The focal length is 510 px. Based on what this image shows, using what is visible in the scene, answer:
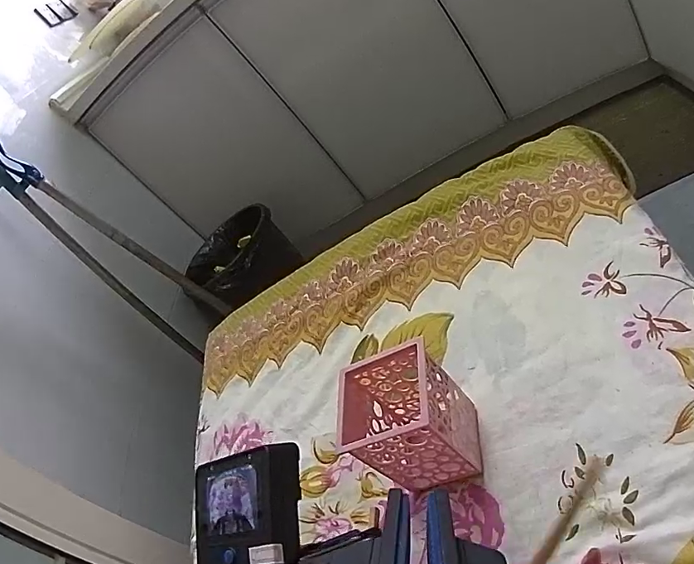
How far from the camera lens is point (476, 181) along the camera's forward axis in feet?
2.064

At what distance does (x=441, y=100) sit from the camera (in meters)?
1.130

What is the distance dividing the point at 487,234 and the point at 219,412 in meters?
0.411

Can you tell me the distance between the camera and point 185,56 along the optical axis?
3.378ft

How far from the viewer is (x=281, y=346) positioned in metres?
0.656

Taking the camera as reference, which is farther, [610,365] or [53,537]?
[53,537]

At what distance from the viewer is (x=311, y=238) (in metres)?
1.366

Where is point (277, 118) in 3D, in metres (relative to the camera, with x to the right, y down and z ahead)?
(-0.168, -0.382, 1.143)

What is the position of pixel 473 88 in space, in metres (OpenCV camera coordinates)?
(0.275, -0.461, 1.109)

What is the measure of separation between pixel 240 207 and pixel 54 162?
1.620 feet

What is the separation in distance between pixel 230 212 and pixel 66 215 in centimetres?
45.3

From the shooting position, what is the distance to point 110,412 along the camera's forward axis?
80.5cm

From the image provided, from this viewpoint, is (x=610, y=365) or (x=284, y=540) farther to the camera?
(x=610, y=365)

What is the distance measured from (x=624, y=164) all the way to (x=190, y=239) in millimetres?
1028

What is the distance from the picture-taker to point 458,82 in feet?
3.615

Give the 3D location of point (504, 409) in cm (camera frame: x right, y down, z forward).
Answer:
(13.3, 10.6, 40.6)

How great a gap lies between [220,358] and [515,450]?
489 millimetres

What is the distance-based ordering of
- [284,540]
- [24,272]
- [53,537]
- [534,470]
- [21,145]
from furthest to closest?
1. [21,145]
2. [24,272]
3. [53,537]
4. [534,470]
5. [284,540]

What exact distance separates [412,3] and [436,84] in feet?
0.675

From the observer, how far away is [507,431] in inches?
15.41

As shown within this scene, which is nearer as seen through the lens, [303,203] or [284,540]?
[284,540]

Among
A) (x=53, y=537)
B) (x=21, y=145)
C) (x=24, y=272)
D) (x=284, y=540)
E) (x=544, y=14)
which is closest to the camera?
(x=284, y=540)

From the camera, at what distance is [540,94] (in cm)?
111.7
